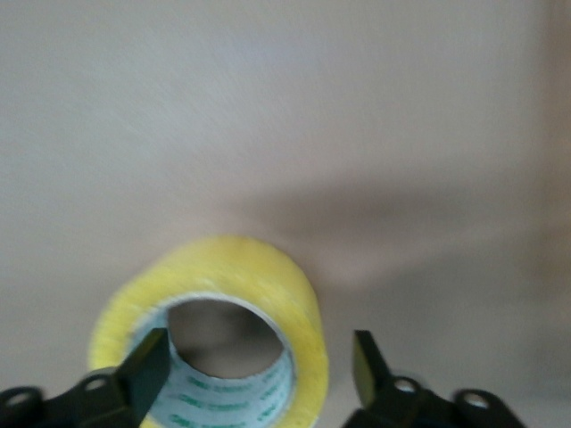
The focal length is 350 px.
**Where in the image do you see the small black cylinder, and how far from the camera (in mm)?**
I can't answer that: there isn't a small black cylinder in the photo.

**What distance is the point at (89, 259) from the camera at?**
Estimated at 207 mm.

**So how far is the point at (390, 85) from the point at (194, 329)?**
Roughly 182 mm in a straight line.

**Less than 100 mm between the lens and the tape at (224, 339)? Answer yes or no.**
No.

